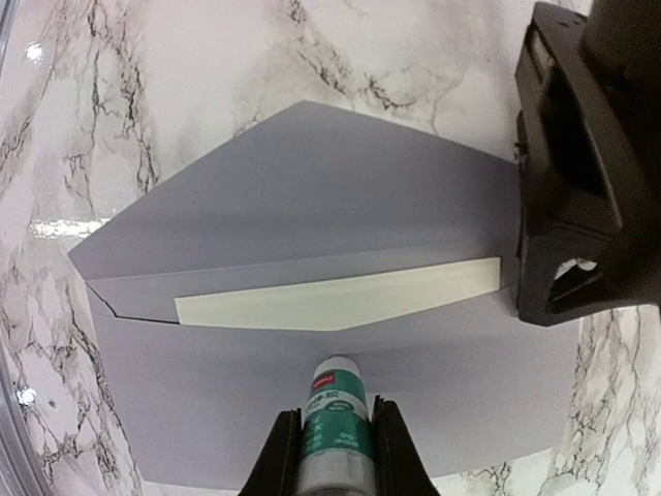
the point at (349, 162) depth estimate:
12.8 centimetres
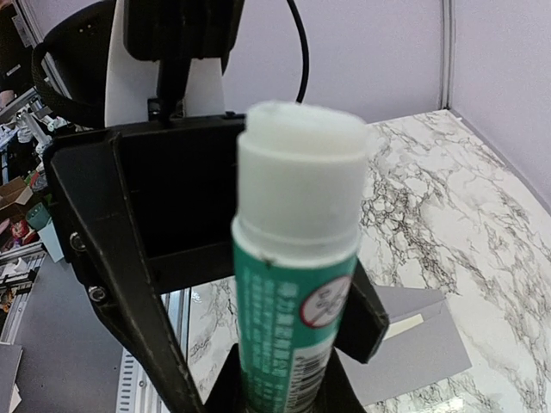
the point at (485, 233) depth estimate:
42.5 centimetres
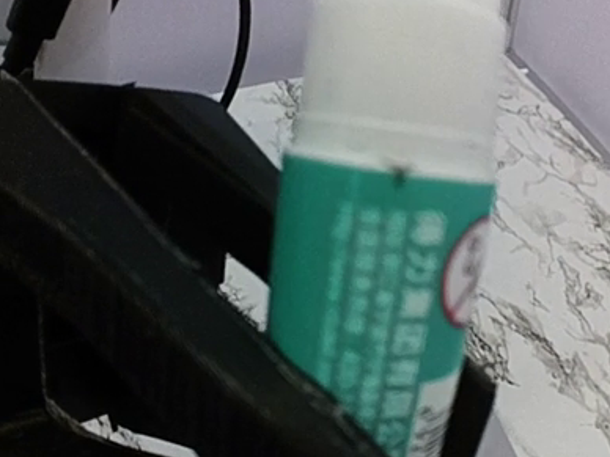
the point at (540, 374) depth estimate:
43.5 centimetres
